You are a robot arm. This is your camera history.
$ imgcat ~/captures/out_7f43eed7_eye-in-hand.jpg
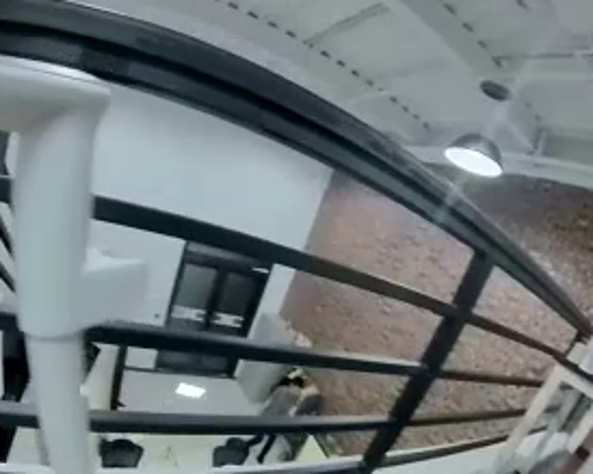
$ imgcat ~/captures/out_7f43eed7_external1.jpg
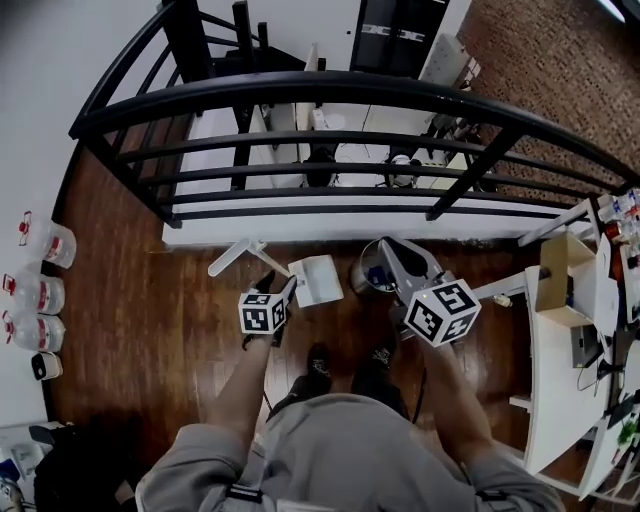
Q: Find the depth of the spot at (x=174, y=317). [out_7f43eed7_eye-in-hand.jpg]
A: Depth: 6.21 metres.
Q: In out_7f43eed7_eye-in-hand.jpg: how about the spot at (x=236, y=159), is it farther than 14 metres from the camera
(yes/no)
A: no
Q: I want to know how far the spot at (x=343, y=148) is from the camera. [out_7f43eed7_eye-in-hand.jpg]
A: That's 0.54 metres.
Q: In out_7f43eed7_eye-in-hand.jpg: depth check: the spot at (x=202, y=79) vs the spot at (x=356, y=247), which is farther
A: That would be the spot at (x=356, y=247).
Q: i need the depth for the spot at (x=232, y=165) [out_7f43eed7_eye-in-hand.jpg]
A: I'd estimate 6.00 metres.
